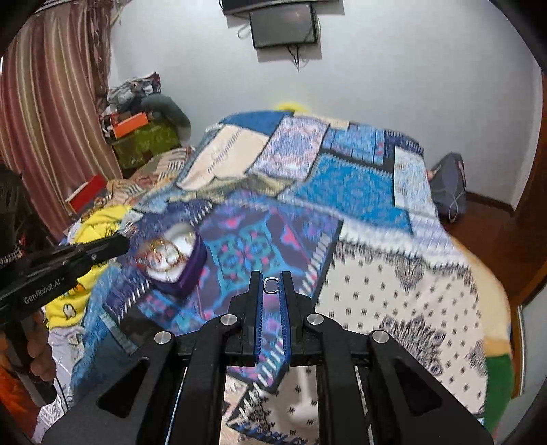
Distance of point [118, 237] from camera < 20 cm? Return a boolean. True
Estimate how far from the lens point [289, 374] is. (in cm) 17.0 cm
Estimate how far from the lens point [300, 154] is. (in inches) 22.9 in
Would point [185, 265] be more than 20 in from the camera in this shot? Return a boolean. False
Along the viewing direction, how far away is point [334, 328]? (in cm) 7.2 cm
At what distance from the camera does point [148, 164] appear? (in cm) 107.4 cm
